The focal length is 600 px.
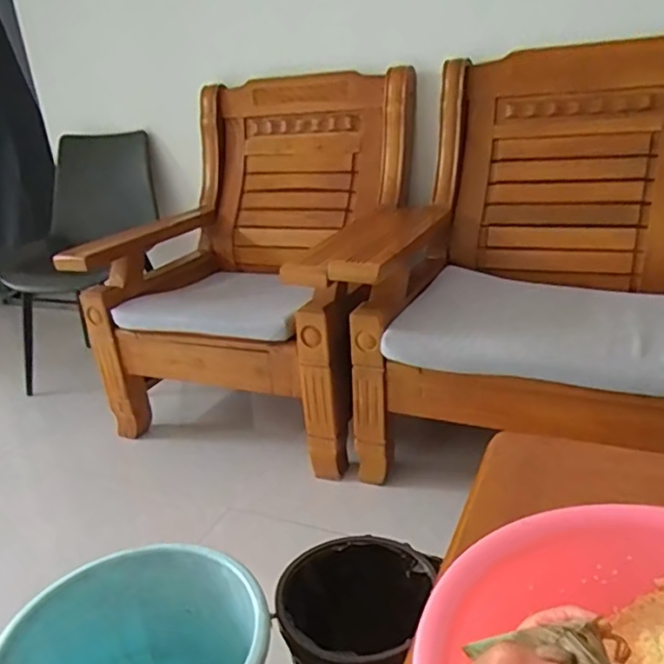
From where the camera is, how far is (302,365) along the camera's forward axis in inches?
54.94

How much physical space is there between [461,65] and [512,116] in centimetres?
18.5

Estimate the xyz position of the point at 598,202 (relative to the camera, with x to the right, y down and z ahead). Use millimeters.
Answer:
(658, -316, 1533)

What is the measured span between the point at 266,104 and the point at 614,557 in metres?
1.688

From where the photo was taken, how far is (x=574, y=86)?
154.6 cm

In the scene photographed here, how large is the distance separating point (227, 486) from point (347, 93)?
114.7cm

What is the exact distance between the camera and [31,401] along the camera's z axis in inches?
82.05

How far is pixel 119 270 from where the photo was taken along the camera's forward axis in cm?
164.5

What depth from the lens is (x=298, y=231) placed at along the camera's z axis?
1833 millimetres

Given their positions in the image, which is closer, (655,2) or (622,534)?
(622,534)

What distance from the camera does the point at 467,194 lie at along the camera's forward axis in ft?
5.406

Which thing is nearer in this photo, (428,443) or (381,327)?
(381,327)

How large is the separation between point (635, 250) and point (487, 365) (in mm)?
595

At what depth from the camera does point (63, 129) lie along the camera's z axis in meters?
2.080

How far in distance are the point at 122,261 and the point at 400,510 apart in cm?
98.8

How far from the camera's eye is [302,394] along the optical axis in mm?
1424

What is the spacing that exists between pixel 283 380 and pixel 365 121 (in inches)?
30.92

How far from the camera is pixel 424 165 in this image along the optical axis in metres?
1.692

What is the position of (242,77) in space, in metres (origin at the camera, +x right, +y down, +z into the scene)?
(-0.307, -0.865, 2.144)

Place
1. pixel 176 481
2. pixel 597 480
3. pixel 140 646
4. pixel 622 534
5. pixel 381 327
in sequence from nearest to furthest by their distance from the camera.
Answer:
pixel 622 534
pixel 597 480
pixel 140 646
pixel 381 327
pixel 176 481

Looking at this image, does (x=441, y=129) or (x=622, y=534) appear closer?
(x=622, y=534)

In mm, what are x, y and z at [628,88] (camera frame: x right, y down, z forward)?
(704, -575, 1496)

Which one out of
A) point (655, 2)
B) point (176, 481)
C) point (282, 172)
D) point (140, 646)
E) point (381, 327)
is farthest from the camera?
point (655, 2)
